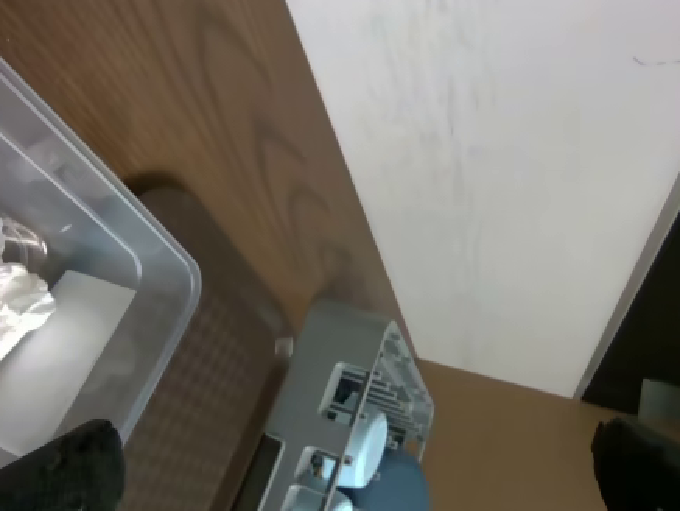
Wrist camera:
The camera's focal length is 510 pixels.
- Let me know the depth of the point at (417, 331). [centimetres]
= 106.0
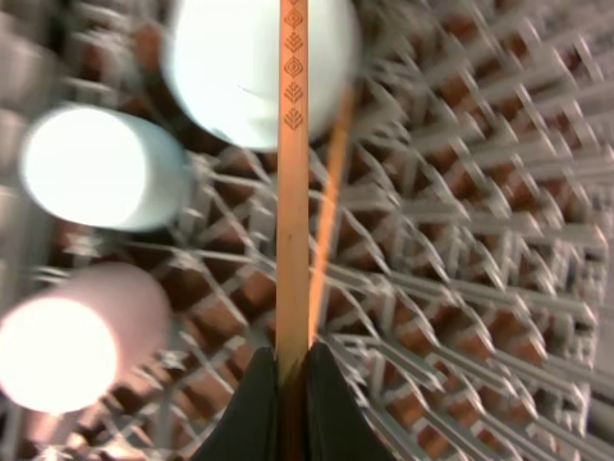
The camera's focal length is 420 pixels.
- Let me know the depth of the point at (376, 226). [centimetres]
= 33.4
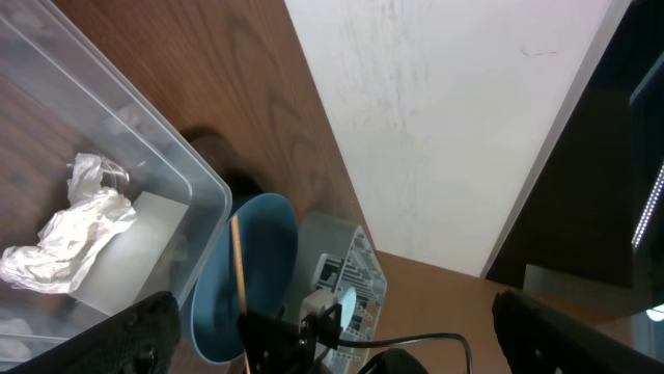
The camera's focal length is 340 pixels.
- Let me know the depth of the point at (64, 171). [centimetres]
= 23.5
